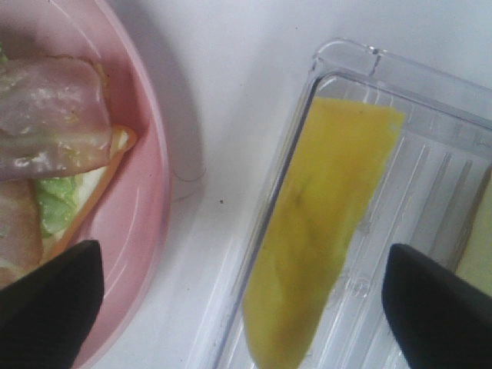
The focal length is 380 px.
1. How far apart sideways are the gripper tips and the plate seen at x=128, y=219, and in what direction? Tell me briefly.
Roughly 5cm to the left.
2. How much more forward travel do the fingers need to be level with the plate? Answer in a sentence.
The plate is 5cm ahead.
